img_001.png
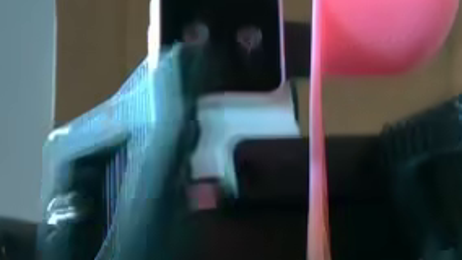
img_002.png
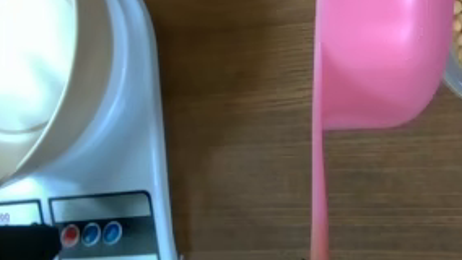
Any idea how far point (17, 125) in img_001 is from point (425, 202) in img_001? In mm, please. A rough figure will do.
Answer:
about 2580 mm
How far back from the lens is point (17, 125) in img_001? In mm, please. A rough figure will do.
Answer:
about 2526 mm
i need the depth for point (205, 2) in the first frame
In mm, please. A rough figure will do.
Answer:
about 178 mm
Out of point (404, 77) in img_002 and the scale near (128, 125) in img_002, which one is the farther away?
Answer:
the scale near (128, 125) in img_002
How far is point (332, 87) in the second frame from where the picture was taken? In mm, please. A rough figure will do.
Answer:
about 107 mm
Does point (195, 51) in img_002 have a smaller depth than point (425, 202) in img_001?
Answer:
no
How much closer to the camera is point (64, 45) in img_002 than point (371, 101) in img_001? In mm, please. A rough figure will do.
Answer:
610 mm
